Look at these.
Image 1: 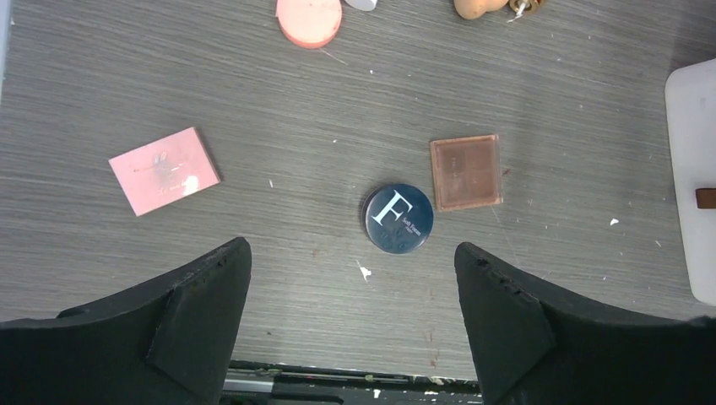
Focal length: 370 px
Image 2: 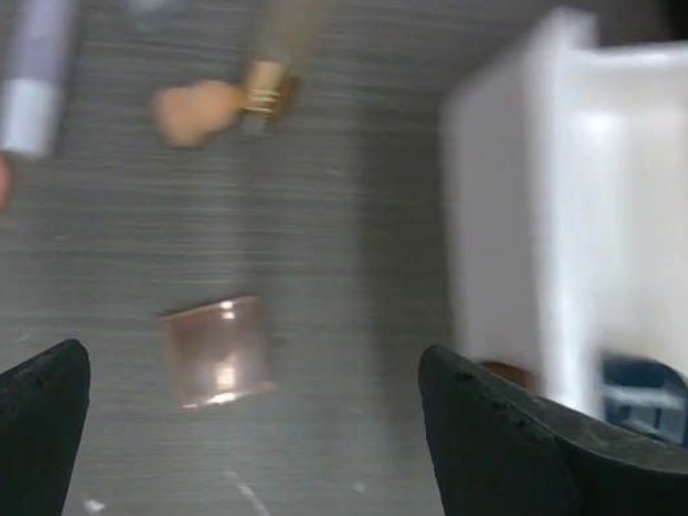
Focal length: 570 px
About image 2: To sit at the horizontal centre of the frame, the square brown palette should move right.
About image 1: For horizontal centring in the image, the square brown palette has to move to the left.
